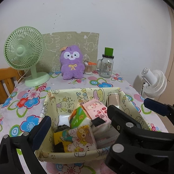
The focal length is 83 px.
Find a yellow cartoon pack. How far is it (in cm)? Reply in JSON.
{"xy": [79, 139], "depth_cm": 12.3}
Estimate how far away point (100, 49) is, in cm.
51.0
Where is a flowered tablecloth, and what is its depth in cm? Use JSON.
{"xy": [26, 101], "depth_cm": 29.0}
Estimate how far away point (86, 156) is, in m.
0.080
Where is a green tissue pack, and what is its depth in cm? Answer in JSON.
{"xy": [78, 118], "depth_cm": 16.9}
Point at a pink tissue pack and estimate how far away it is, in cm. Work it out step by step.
Pixel: (95, 111)
Edges: (88, 117), (106, 106)
Apparent span = √((106 - 88)² + (117 - 106)²) = 21 px
Physical span ≈ 4.2 cm
Distance = focal length · physical span / apparent span = 83 · 4.2 / 21 = 16.6 cm
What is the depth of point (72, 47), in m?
0.452
